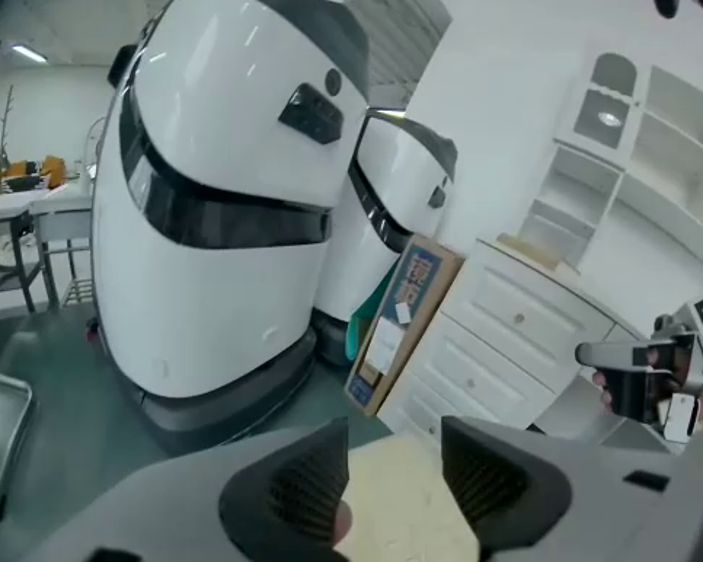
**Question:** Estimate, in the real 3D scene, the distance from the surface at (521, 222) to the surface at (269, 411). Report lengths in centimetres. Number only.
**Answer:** 117.5

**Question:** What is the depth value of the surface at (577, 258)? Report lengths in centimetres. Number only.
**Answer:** 64.8

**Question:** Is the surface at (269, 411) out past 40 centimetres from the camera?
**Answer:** Yep.

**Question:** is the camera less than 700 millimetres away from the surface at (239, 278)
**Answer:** Yep.

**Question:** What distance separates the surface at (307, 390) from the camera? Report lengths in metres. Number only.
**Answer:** 0.818

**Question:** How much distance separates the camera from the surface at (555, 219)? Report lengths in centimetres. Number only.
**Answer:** 65.6

